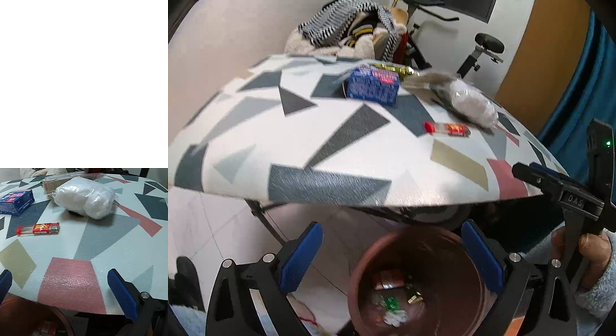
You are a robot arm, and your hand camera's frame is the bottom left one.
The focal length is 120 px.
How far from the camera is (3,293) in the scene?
3.29 inches

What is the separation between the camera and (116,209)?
0.25m

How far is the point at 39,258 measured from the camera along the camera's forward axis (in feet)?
0.55

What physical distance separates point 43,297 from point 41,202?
258mm

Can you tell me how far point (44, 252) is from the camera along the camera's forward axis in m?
0.17

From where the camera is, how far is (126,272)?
151 mm

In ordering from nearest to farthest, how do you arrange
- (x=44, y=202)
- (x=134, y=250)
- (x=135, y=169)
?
(x=134, y=250), (x=44, y=202), (x=135, y=169)

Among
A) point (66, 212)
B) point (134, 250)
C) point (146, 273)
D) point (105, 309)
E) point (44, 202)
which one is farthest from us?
point (44, 202)

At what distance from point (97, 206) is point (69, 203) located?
0.05 meters

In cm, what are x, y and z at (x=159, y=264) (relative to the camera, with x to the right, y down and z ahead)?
(11.8, 2.2, 15.5)

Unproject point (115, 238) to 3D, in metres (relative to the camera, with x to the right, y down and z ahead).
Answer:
(0.053, -0.020, 0.191)

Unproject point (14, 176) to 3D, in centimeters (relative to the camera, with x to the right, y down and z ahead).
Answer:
(-65.4, -74.3, 84.5)

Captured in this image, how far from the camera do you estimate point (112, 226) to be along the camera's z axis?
0.697 ft

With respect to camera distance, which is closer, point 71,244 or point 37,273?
point 37,273

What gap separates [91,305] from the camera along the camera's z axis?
0.13m

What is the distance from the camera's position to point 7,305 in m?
0.27

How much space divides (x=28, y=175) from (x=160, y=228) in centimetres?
99.5

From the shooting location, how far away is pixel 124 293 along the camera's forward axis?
0.284 feet

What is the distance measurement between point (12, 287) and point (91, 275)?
10.9cm

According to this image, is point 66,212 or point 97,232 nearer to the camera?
point 97,232

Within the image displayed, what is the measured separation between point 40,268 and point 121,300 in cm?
11.4

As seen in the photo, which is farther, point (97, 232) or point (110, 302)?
point (97, 232)

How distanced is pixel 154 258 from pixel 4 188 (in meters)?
0.69
